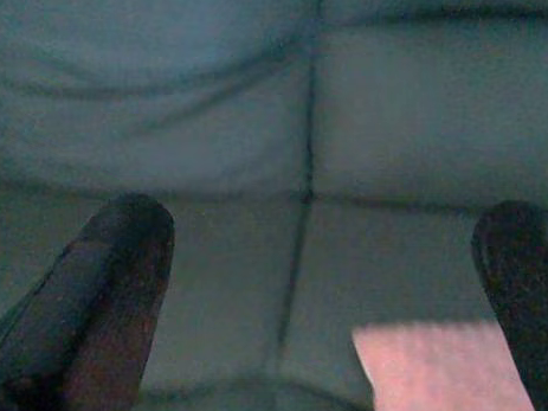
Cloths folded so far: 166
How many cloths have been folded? 166 cloths
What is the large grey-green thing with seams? It looks like a couch with cushions.
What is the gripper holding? The gripper doesn't appear to be holding anything, as the space between its fingertips is empty.
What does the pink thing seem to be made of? It seems to be made of a soft, textured fabric.
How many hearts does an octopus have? Three
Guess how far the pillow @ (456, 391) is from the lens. Roughly 36.6 cm
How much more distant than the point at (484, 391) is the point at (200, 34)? Roughly 23.1 cm
